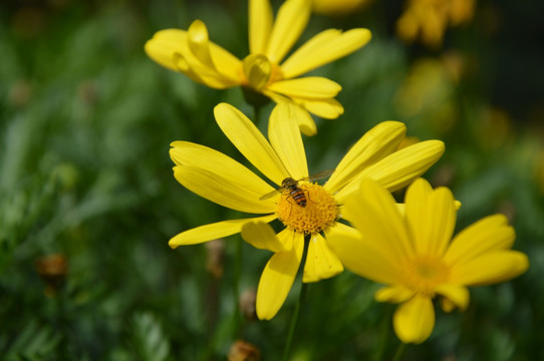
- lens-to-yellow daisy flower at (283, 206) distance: 0.193 metres.
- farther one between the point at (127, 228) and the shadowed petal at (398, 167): The point at (127, 228).
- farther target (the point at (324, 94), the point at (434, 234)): The point at (324, 94).
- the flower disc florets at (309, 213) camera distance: 0.190 metres.
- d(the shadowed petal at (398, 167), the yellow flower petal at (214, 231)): 0.040 metres.
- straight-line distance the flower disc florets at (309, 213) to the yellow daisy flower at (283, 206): 0.007 metres.
